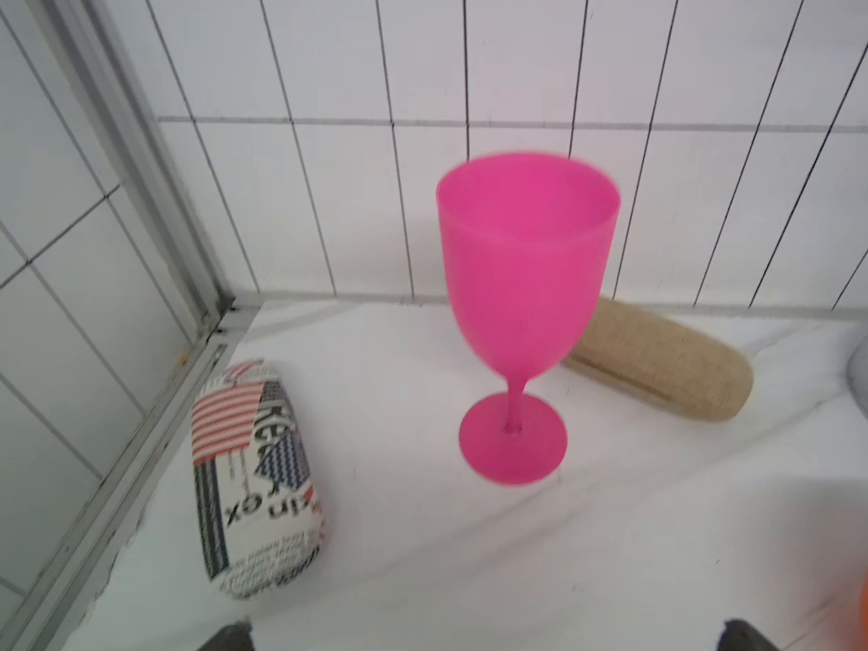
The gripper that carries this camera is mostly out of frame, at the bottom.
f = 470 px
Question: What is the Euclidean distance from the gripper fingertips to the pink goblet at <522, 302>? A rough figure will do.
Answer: 13 cm

